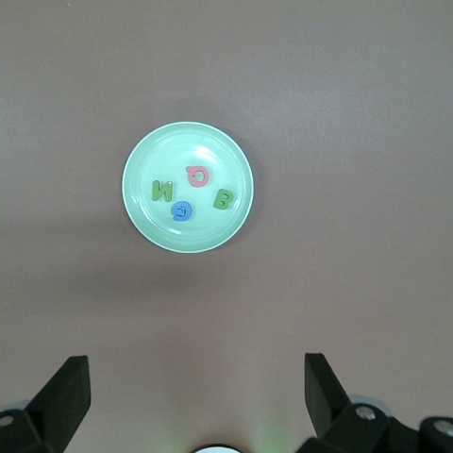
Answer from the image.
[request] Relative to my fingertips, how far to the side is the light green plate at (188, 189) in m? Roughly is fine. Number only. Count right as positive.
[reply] -0.04
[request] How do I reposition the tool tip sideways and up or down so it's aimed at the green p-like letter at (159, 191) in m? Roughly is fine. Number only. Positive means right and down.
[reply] -0.08, -0.07
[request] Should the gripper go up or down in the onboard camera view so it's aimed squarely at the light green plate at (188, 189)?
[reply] up
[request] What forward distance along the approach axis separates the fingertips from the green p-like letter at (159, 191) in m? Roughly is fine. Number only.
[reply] 0.42
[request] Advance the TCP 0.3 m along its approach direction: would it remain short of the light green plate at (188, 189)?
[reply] Yes
